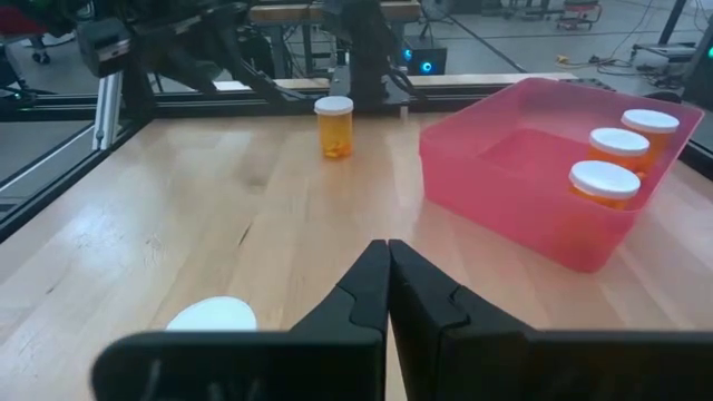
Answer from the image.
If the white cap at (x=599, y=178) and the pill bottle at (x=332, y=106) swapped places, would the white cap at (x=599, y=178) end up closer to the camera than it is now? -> no
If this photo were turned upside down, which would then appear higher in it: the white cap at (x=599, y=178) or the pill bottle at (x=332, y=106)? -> the white cap
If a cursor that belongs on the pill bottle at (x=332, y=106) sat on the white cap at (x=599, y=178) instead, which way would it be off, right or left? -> right
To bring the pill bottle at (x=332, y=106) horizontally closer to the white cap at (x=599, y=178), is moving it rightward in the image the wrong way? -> no
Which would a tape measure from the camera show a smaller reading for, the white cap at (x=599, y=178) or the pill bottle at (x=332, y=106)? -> the white cap
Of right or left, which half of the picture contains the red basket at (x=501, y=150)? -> right
